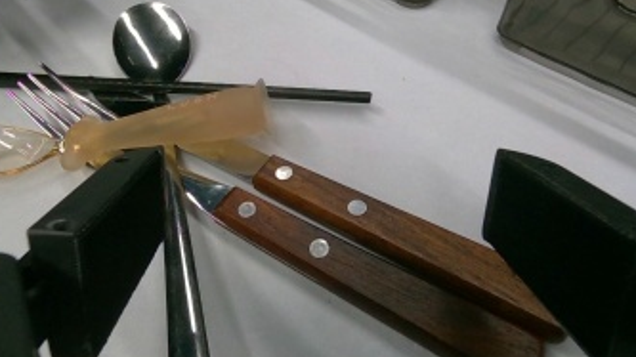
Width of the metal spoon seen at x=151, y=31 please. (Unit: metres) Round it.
0.04 meters

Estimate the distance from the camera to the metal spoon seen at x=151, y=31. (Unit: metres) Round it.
0.20 meters

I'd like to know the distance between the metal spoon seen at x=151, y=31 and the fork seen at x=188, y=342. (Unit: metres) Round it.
0.14 meters

